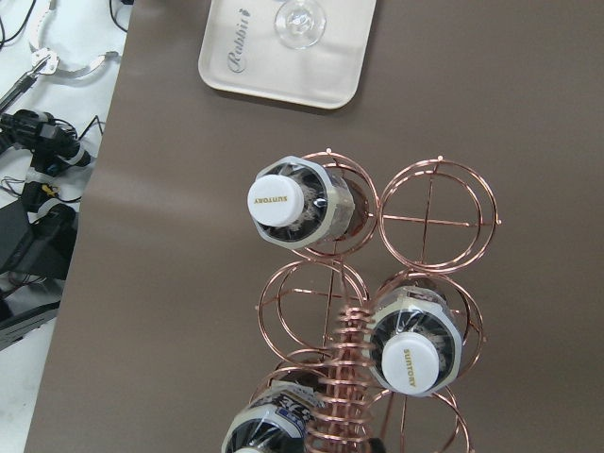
**Question:** What's the depth of pixel column 232, row 68 in this frame? Answer in a sentence.
**Answer:** From the lens, pixel column 232, row 68 is about 605 millimetres away.

**Question:** Report the depth value at pixel column 333, row 195. Answer in a sentence.
**Answer:** Looking through the camera, pixel column 333, row 195 is about 309 millimetres away.

**Question:** What's the straight distance from pixel column 511, row 238 over to pixel column 232, row 68? Answer in a sentence.
**Answer:** The distance separating pixel column 511, row 238 and pixel column 232, row 68 is roughly 433 millimetres.

**Question:** What's the distance to pixel column 511, row 238 from the camera position? Answer in a sentence.
**Answer:** Along the camera's viewing axis, pixel column 511, row 238 is 554 millimetres out.

**Question:** how far away is pixel column 597, row 75 from pixel column 141, row 242
Answer in a sentence.
**Answer:** A straight line from pixel column 141, row 242 to pixel column 597, row 75 would be 636 millimetres long.

**Question:** Find the distance between pixel column 597, row 75 and the camera. Answer in a sentence.
**Answer:** Along the camera's viewing axis, pixel column 597, row 75 is 542 millimetres out.

**Question:** Under 480 millimetres from the camera, pixel column 141, row 242? (yes/no)
**Answer:** no

